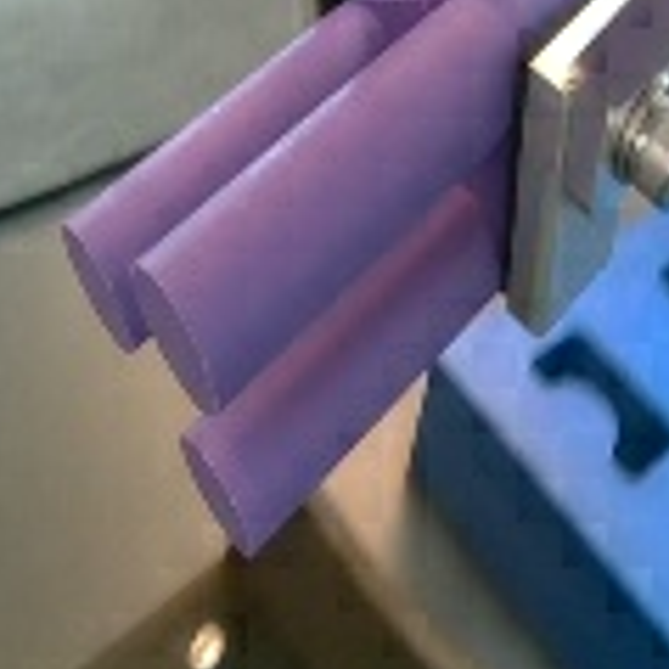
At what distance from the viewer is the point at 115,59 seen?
42.0 cm

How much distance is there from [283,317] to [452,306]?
0.033m

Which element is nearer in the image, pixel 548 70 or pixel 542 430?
pixel 548 70

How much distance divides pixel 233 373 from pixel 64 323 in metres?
0.279

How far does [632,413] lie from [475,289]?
0.682 feet

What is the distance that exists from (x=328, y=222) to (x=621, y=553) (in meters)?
0.195

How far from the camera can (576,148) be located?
0.375 feet

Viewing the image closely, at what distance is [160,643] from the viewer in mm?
279

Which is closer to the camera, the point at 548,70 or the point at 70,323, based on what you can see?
the point at 548,70

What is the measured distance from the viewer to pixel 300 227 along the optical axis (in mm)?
103

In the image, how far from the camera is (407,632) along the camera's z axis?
0.233 metres

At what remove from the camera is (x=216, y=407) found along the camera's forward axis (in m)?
0.102

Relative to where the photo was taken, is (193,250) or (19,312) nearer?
(193,250)

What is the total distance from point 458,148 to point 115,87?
333 mm

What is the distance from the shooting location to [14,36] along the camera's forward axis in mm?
396

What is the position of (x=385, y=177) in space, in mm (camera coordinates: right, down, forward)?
(6, -15, 108)

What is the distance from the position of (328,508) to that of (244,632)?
0.178 ft

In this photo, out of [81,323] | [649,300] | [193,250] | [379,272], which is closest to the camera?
[193,250]

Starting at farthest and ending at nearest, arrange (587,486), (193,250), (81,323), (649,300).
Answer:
(81,323) > (649,300) > (587,486) > (193,250)

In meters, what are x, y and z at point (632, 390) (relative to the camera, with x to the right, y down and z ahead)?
(0.109, 0.015, 0.314)

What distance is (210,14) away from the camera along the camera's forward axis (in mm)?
450

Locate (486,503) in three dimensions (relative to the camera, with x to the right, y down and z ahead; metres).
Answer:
(0.054, 0.045, 0.306)

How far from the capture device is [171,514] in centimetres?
31.6
